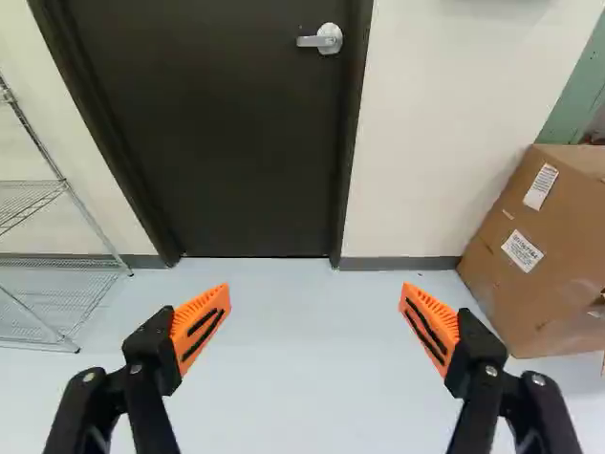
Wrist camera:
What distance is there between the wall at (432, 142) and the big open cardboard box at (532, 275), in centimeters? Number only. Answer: 59.2
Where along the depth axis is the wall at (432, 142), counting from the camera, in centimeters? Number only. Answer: 83.4
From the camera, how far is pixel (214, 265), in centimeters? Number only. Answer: 125.7
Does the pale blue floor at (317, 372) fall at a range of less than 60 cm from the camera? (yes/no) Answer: No
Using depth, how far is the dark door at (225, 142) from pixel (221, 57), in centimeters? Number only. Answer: 27.6
